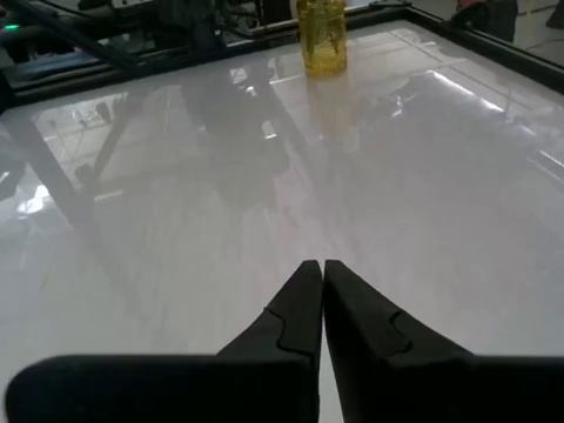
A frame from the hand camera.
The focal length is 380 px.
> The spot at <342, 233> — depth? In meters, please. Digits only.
0.300
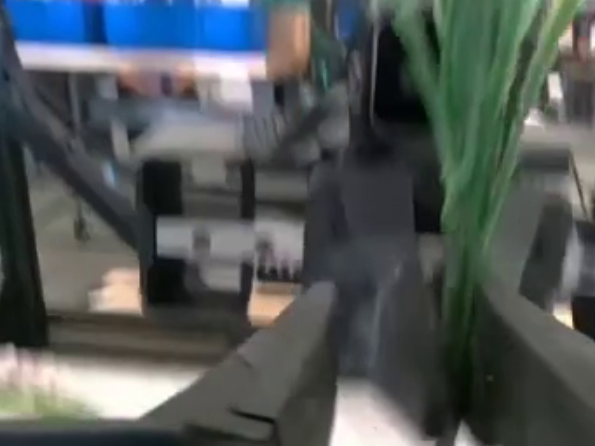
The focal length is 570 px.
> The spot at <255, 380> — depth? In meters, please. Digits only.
0.068
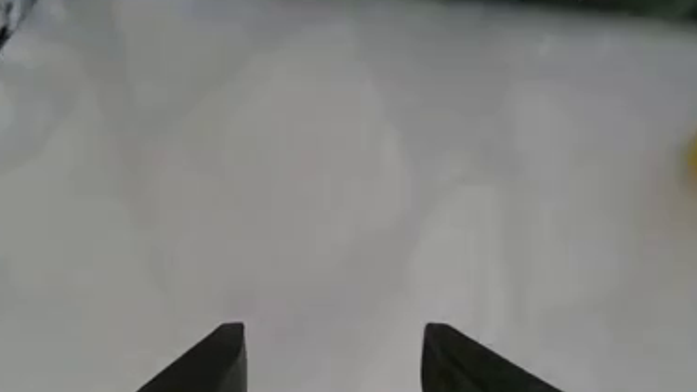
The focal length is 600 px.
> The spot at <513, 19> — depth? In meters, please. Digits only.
0.522
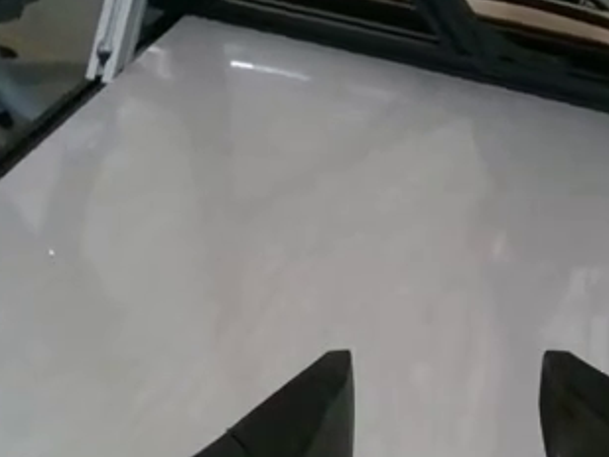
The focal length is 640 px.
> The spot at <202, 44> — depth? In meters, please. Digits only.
0.508
